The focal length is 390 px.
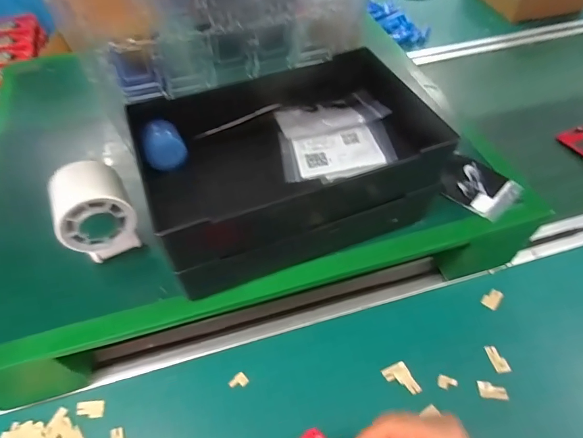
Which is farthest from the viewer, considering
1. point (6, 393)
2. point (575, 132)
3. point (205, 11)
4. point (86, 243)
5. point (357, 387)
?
point (205, 11)

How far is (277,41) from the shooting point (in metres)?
0.373

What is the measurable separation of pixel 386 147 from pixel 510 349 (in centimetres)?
75.9

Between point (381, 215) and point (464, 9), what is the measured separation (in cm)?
81.0

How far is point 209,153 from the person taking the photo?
40.2 cm

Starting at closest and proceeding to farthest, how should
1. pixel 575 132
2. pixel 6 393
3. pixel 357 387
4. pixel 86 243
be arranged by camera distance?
pixel 86 243, pixel 6 393, pixel 575 132, pixel 357 387

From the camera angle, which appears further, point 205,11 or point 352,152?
point 205,11

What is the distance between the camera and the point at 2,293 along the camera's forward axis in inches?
14.74

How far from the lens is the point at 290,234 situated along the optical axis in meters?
0.385

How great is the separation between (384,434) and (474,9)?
98.5 centimetres

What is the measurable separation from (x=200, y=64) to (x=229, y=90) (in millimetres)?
58

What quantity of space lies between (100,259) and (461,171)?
39.7 centimetres

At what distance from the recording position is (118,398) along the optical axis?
0.401 metres

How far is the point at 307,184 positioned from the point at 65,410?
33.7 cm

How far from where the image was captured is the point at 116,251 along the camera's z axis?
1.221 feet

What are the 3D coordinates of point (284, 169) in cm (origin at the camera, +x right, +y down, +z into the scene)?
(-0.7, -4.7, 36.9)

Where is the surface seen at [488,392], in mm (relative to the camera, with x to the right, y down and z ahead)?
(206, 181, 413)

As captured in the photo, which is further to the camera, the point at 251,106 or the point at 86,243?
the point at 251,106

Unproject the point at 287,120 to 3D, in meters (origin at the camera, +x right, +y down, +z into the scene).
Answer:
(-0.005, -0.104, 0.410)

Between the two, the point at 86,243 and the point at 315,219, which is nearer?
the point at 86,243

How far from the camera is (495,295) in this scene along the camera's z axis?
47.9cm

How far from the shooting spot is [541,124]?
98.2 centimetres

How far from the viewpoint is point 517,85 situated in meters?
0.956
